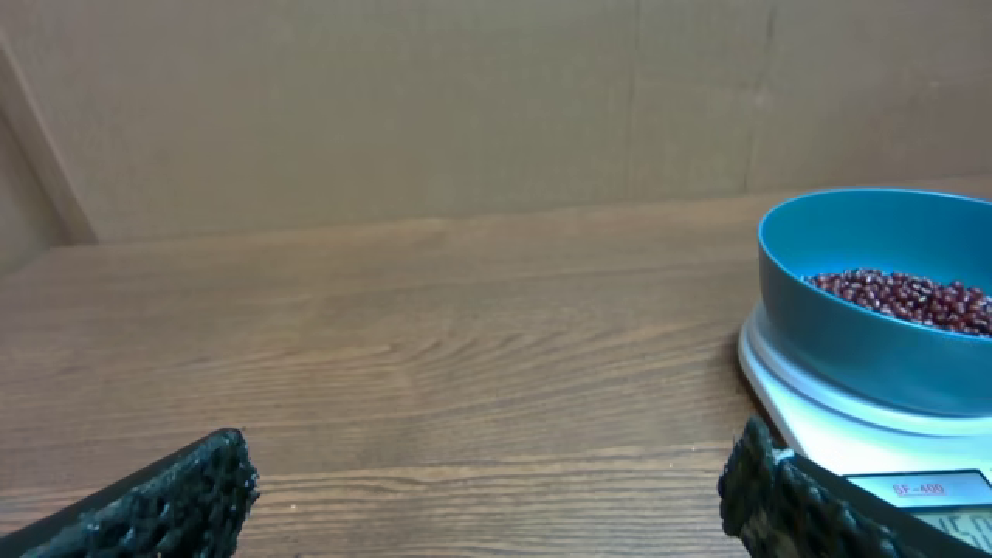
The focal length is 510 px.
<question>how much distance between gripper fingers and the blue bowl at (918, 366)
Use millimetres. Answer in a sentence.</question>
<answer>The blue bowl at (918, 366) lies roughly 234 millimeters from the fingertips.</answer>
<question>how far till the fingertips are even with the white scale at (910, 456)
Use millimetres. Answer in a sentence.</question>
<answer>The forward offset of the white scale at (910, 456) from the gripper's fingertips along the gripper's pointing direction is 119 millimeters.</answer>
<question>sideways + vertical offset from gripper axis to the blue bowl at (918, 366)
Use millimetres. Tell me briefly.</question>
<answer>You'd move 193 millimeters right and 63 millimeters down.</answer>
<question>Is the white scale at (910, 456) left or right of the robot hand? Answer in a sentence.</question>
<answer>Compared with the jaws, the white scale at (910, 456) is off to the right.</answer>
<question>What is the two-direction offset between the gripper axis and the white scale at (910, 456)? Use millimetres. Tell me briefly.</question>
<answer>Shift 211 millimeters right and 121 millimeters down.</answer>
